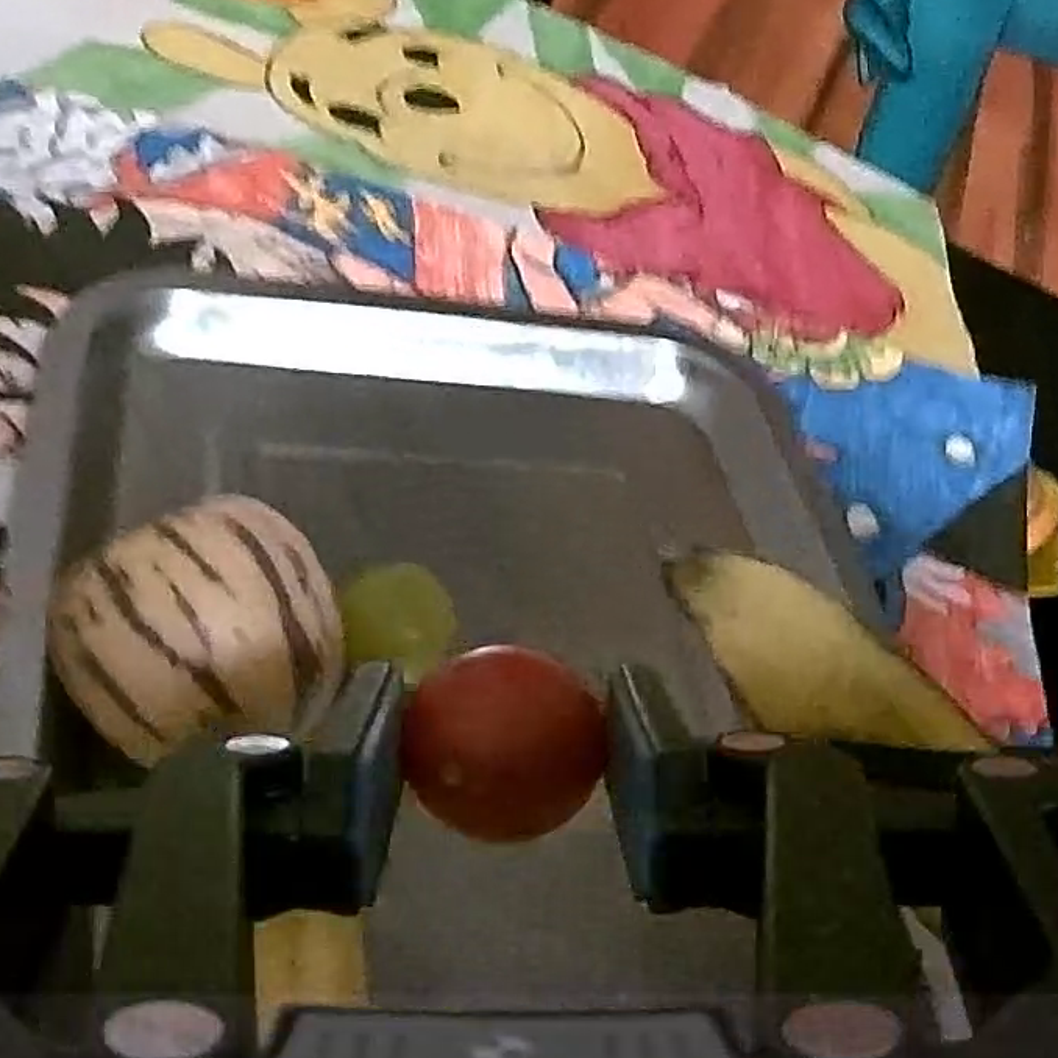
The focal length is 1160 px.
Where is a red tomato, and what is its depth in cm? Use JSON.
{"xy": [504, 732], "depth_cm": 13.6}
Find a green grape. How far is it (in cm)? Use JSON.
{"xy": [400, 618], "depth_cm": 23.2}
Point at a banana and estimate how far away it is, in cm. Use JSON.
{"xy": [799, 660], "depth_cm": 19.8}
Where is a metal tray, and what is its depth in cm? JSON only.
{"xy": [539, 464], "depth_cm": 30.7}
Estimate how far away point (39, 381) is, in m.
0.26
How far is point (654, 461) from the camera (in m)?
0.32
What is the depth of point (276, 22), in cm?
49.6
